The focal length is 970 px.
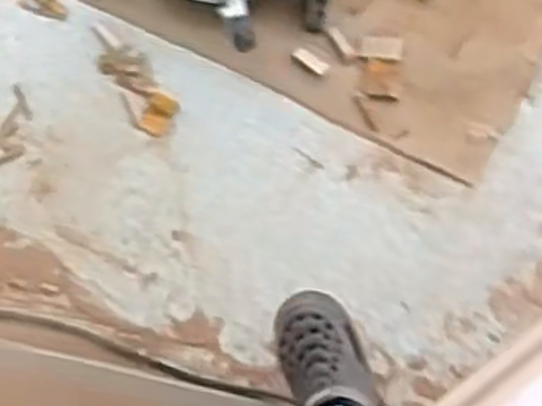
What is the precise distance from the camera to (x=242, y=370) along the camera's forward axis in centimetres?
149.2

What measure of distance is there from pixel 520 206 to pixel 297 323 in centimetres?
43.1

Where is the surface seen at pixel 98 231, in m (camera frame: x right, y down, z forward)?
(-0.274, 0.045, 1.534)

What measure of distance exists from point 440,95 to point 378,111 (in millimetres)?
103

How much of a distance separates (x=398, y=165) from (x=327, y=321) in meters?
0.329

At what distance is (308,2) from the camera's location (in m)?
1.552

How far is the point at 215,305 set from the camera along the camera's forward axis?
59.41 inches

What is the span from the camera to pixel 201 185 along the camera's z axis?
5.059 ft

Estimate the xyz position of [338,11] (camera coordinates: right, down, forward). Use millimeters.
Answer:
(110, -314, 1595)

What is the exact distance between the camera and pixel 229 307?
4.955 feet

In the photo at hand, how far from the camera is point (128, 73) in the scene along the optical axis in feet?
5.161

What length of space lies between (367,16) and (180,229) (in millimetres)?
462

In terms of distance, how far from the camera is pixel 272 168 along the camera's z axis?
1548mm

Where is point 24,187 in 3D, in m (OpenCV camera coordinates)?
(-0.396, -0.025, 1.538)

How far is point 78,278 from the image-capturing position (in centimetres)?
151.9

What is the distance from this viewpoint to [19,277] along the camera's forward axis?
1.519 meters

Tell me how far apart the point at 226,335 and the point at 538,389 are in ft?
2.776

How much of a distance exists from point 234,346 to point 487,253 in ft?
1.361
